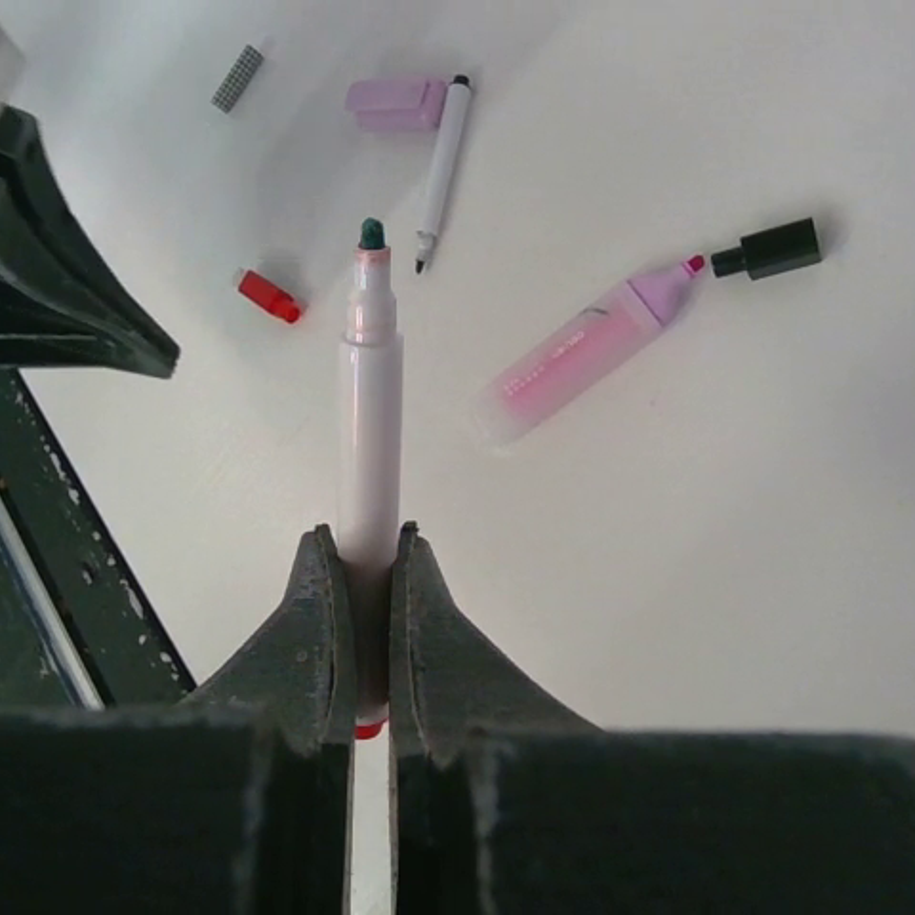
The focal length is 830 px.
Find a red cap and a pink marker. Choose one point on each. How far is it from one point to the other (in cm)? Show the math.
Red cap: at (256, 286), depth ≈ 38.6 cm
Pink marker: at (631, 313), depth ≈ 29.5 cm
Difference across the image ≈ 15.2 cm
Depth difference = 38.6 − 29.5 = 9.1 cm
Distance = √(difference across the image² + depth difference²) = √(15.2² + 9.1²) = 17.7 cm
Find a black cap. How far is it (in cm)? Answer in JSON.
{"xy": [778, 248], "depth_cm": 27.4}
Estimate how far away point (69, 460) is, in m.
0.455
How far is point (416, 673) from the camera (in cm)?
8.6
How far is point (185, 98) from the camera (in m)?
0.453
